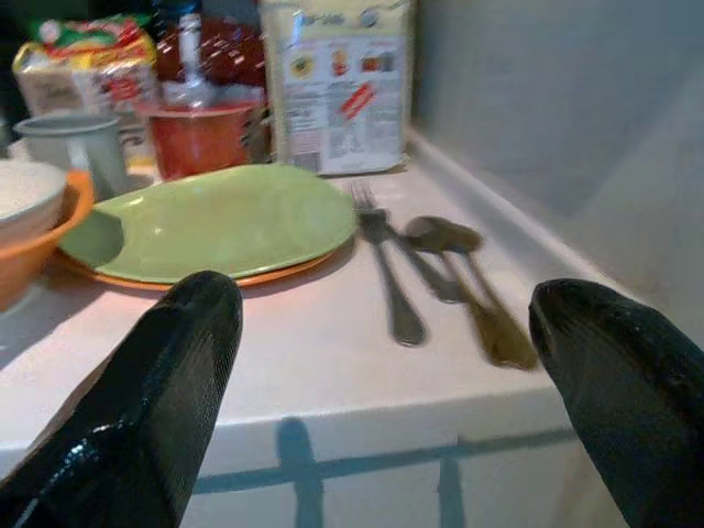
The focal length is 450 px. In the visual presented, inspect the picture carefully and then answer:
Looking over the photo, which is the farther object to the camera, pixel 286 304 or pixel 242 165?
pixel 242 165

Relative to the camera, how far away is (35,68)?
500 millimetres

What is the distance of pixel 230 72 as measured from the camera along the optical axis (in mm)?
521

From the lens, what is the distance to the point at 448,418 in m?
0.22

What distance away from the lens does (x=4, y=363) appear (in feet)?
0.76

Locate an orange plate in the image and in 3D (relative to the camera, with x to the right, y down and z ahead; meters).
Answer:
[273, 275], at (-0.049, 0.010, 0.278)

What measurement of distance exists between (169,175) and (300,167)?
5.59 inches

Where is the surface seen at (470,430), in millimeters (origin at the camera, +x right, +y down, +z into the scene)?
(62, 89, 231)

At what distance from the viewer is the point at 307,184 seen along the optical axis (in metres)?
0.43

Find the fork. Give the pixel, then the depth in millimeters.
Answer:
(385,276), 311 millimeters

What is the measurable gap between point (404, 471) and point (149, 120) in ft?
1.34

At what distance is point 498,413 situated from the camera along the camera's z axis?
0.745ft

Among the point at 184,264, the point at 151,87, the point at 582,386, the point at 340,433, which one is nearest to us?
the point at 582,386

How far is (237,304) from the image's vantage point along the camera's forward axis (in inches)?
3.85

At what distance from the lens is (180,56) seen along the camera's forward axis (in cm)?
52.1

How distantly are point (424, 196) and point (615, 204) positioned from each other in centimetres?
22.7

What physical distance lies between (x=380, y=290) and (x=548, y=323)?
204mm

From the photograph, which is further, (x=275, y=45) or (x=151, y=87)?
(x=151, y=87)

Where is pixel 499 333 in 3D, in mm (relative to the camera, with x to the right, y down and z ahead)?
(86, 43, 256)
